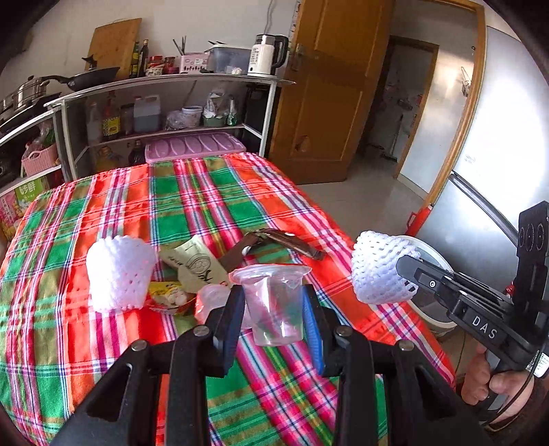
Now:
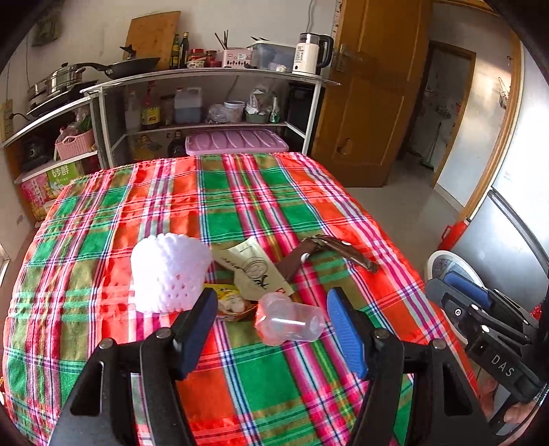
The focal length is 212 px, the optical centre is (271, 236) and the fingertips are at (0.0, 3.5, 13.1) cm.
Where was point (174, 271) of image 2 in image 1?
[121, 269]
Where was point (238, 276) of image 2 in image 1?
[181, 272]
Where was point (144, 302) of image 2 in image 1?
[96, 301]
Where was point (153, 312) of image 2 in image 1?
[108, 311]
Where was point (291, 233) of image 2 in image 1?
[235, 229]
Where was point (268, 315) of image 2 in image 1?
[206, 305]
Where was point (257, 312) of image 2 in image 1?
[197, 303]
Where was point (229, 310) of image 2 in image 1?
[172, 303]
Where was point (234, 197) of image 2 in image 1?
[183, 200]
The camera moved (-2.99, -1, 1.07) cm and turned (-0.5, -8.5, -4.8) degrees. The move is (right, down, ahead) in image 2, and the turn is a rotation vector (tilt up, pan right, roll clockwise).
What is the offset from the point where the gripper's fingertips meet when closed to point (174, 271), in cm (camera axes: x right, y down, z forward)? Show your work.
Same point in image 1: (121, 269)
Lens distortion: noticeable, but triangulation still works here
Corrected for the turn = (121, 269) rotated by (0.5, 8.5, 4.8) degrees = (162, 254)
Disparity in y = 254 - 271 = -17 px
Pixels from centre = 254 - 236 = 18 px
Depth = (focal length * move down - pixels from centre * move ahead) / disparity = (212 * (-1) - 18 * 1.07) / (-17) = (-212 - 19.26) / (-17) = -231.26 / (-17) = 13.6 cm
Right of the camera ≈ -6.8 cm
Down from the camera ≈ 2.5 cm
Offset = (right, down, depth) - fingertips = (-6.8, 2.5, 13.6) - (0.0, 3.5, 13.1) = (-6.8, -1.0, 0.5) cm
Between the fingers? no
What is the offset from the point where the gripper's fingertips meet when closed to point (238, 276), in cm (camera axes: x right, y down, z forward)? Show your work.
Same point in image 1: (181, 272)
Lens distortion: too large to triangulate
Depth by eye ≈ 19.0 cm
Right of the camera = (x - centre x) * depth / focal length = (238 - 271) * 19.0 / 212 = -3.0 cm
Down from the camera = (y - centre y) * depth / focal length = (276 - 236) * 19.0 / 212 = 3.6 cm
Offset = (right, down, depth) - fingertips = (-3.0, 3.6, 19.0) - (0.0, 3.5, 13.1) = (-3.0, 0.1, 5.9) cm
Between the fingers? no
